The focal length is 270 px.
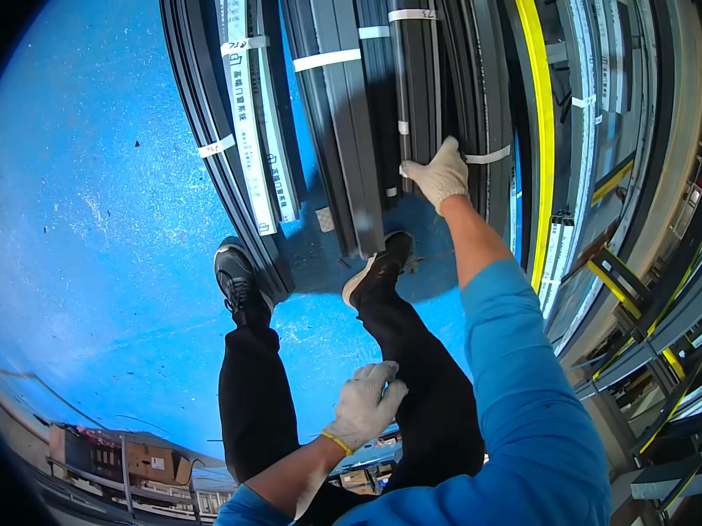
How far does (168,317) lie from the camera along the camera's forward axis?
636mm

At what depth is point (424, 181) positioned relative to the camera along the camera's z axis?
444 millimetres

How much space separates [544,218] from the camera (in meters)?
0.543

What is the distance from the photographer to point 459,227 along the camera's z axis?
14.68 inches

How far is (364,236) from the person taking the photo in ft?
1.878

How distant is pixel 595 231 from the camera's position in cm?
95.6

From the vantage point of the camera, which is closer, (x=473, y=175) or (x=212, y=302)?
(x=473, y=175)

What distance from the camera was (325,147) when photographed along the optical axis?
438 mm

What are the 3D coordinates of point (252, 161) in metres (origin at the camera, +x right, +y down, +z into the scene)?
(-0.159, -0.160, 0.387)

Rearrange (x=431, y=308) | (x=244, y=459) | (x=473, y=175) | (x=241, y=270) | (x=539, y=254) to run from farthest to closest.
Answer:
(x=431, y=308) > (x=539, y=254) > (x=241, y=270) > (x=473, y=175) > (x=244, y=459)

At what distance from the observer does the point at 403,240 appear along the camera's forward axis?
65.1 cm

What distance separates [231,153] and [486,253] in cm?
43.1

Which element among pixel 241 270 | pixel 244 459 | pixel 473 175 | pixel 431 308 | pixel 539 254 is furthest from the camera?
pixel 431 308

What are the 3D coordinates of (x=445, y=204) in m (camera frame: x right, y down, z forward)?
(0.151, -0.094, 0.408)

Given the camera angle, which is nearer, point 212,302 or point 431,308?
point 212,302

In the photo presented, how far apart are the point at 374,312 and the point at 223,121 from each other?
47.8cm

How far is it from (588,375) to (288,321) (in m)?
1.026

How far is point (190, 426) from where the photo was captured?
3.539 feet

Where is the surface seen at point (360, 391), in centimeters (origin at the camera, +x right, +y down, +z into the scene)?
(1.0, 18.5, 35.8)

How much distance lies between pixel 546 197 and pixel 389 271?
428 millimetres

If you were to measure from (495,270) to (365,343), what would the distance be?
2.441 ft

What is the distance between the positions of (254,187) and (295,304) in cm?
39.9

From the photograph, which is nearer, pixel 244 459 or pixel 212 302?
pixel 244 459
